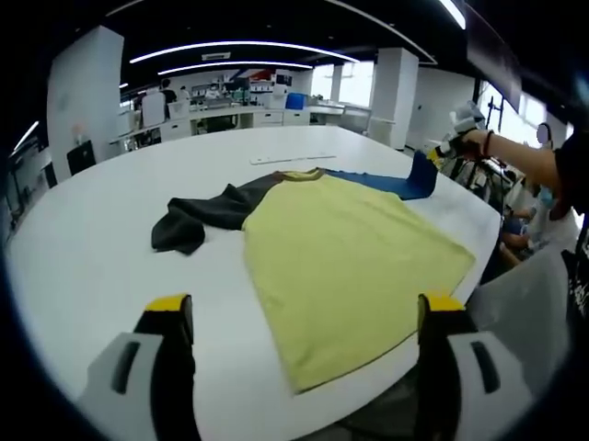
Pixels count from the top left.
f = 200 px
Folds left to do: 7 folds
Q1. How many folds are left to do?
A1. 7 folds

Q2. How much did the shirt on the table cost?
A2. Can't tell from the photo.

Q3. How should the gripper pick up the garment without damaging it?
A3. Pinch a small fold of the fabric gently and lift it slowly so it doesn't stretch or snag.

Q4. Less than 0.3m from the camera: is that where the blue sleeve at 391,182 is?
A4. No

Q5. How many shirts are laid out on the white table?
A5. There is one shirt on the table.

